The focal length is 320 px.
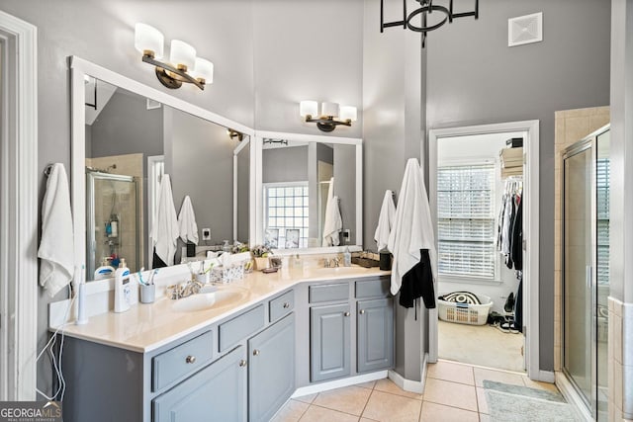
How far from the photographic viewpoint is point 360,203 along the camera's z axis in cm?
310

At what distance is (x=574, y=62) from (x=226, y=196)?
3.05 m

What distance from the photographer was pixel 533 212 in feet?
8.89

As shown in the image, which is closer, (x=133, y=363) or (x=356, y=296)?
(x=133, y=363)

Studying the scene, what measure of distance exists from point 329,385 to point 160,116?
2336mm

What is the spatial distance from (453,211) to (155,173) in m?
3.91

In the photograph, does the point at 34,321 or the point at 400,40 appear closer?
the point at 34,321

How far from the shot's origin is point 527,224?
2771 millimetres

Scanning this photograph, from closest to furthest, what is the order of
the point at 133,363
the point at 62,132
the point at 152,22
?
the point at 133,363, the point at 62,132, the point at 152,22

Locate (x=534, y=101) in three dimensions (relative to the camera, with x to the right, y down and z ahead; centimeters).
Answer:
(184, -93, 271)

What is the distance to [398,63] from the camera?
8.95ft

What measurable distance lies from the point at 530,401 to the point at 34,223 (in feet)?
10.9

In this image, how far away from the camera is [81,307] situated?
4.87 feet

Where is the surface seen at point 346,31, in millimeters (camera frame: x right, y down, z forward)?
(294, -1754, 3123)

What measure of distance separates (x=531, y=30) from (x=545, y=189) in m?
1.35

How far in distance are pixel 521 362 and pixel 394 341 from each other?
54.3 inches

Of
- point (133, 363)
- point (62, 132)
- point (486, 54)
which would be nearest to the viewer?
point (133, 363)

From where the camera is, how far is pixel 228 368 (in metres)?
1.69

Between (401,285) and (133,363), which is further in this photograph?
(401,285)

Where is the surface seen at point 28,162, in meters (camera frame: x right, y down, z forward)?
(-1.24, -0.21, 1.38)

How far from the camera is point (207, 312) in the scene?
1618 millimetres

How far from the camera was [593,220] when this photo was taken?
214 cm

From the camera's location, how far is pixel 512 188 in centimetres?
381
